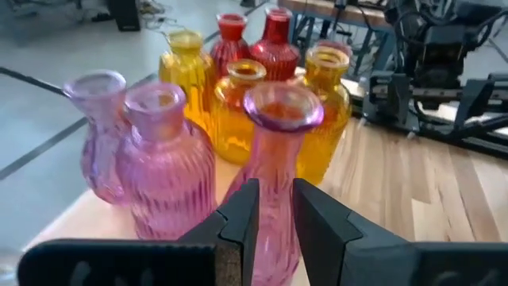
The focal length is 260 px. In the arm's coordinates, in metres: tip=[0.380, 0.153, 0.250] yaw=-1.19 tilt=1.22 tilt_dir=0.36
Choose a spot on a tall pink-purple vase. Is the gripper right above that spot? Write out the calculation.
Tall pink-purple vase: pixel (274, 168)
Spot straight below the gripper: below the picture
Offset right in the picture ≈ -0.001 m
Offset up in the picture ≈ 0.013 m
Picture right, in the arm's axes = (cos(yaw), sin(yaw)) = (cos(-1.19), sin(-1.19)) = (0.372, -0.928)
Picture up, in the arm's axes = (-sin(yaw), cos(yaw)) = (0.928, 0.372)
Move = offset right × picture right + offset up × picture up = -0.001 × (0.372, -0.928) + 0.013 × (0.928, 0.372) = (0.012, 0.006) m
Target = tip + move = (0.380, 0.153) + (0.012, 0.006) = (0.392, 0.159) m
Length of the move = √(0.012² + 0.006²) = 0.013 m
Lined up (within 0.02 m)? 0.013 < 0.02, so yes
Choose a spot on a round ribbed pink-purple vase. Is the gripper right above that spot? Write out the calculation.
Round ribbed pink-purple vase: pixel (165, 170)
Spot straight below the gripper: below the picture
Offset right in the picture ≈ -0.057 m
Offset up in the picture ≈ 0.026 m
Picture right, in the arm's axes = (cos(yaw), sin(yaw)) = (cos(-1.19), sin(-1.19)) = (0.372, -0.928)
Picture up, in the arm's axes = (-sin(yaw), cos(yaw)) = (0.928, 0.372)
Move = offset right × picture right + offset up × picture up = -0.057 × (0.372, -0.928) + 0.026 × (0.928, 0.372) = (0.003, 0.063) m
Target = tip + move = (0.380, 0.153) + (0.003, 0.063) = (0.383, 0.216) m
Length of the move = √(0.003² + 0.063²) = 0.063 m
Lined up (within 0.02 m)? 0.063 ≥ 0.02, so no
